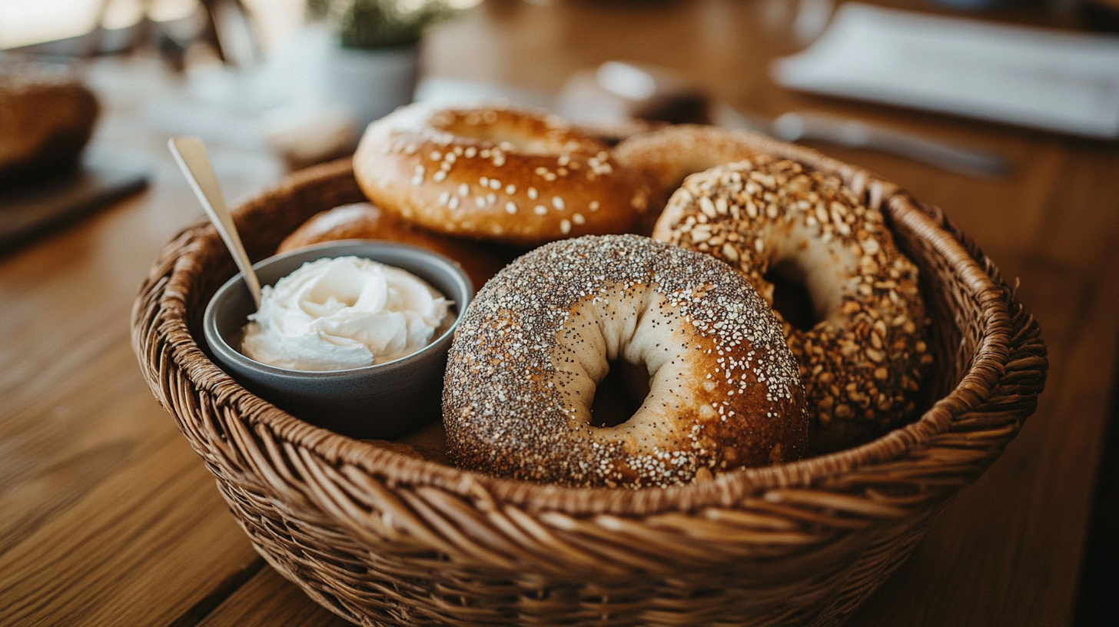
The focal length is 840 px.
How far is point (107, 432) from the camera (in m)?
0.30
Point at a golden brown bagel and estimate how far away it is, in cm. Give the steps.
Position in the image: (495, 176)
Opposite edges: (353, 156), (647, 198)
Size in pixels = √((647 - 353)² + (198 - 156)²) = 297 px
Physical size ≈ 11.3 cm
Distance from the camera = focal length × physical size / size in pixels = 840 × 11.3 / 297 = 32.0 cm
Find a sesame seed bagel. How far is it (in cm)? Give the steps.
Position in the image: (631, 323)
Opposite edges: (450, 366), (795, 373)
Size in pixels = √((795 - 450)² + (373 - 366)²) = 345 px
Physical size ≈ 10.3 cm
Distance from the camera = focal length × physical size / size in pixels = 840 × 10.3 / 345 = 25.1 cm
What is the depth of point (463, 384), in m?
0.25
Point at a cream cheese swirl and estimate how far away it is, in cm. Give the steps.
Position in the image: (345, 317)
Opposite edges: (247, 328), (450, 301)
Size in pixels = √((450 - 247)² + (328 - 301)²) = 205 px
Physical size ≈ 7.0 cm
Distance from the camera = focal length × physical size / size in pixels = 840 × 7.0 / 205 = 28.7 cm
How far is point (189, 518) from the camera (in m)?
0.27
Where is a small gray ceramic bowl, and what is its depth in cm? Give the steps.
Position in the image: (353, 387)
Opposite edges: (207, 338), (444, 356)
Size in pixels = √((444 - 207)² + (356 - 338)²) = 238 px
Physical size ≈ 7.5 cm
Distance from the camera = focal length × physical size / size in pixels = 840 × 7.5 / 238 = 26.5 cm
